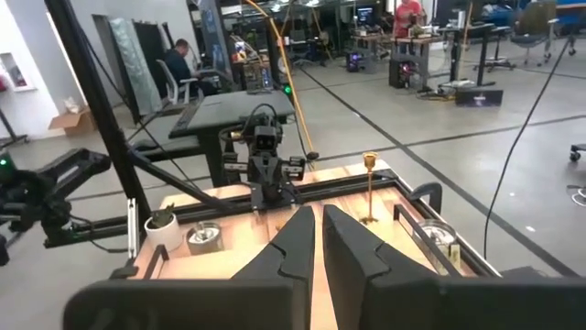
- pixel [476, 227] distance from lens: 1.90 meters
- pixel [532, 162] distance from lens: 2.53 meters
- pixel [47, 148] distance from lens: 4.16 meters
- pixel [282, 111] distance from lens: 1.27 meters
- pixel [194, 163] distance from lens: 3.09 meters
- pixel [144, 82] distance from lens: 4.37 meters
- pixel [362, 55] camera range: 6.13 meters
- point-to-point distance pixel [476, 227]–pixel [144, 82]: 4.48 meters
